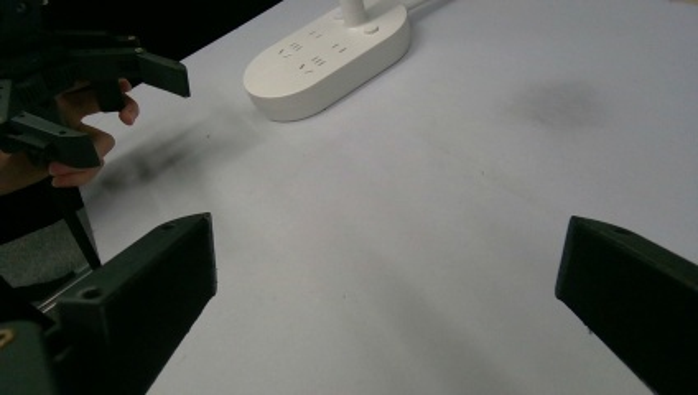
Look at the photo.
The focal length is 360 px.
farther object (pixel (267, 221) | pixel (517, 206)): pixel (267, 221)
pixel (590, 338) / pixel (517, 206) distance (centimeters): 8
estimated depth of pixel (619, 298) (centimeters): 7
pixel (590, 338) observed depth (centimeters): 17
pixel (604, 366) distance to camera (centimeters): 17
sensor-to-pixel (249, 162) distance (centimeters): 32
